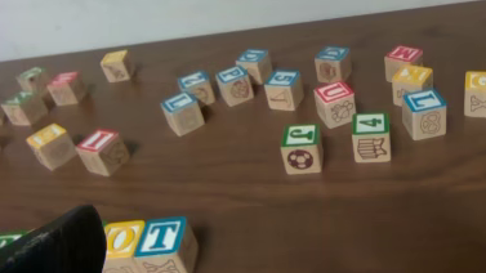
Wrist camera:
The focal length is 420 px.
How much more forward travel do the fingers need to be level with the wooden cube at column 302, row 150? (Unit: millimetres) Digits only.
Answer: 214
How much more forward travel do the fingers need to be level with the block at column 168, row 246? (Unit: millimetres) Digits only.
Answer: 129
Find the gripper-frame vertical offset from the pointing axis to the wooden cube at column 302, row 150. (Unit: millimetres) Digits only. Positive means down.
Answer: 116
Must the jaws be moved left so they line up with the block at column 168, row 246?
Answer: Yes
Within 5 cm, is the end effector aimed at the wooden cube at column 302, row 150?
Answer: No
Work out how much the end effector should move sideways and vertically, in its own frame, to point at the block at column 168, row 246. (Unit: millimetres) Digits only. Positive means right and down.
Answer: (-89, 135)
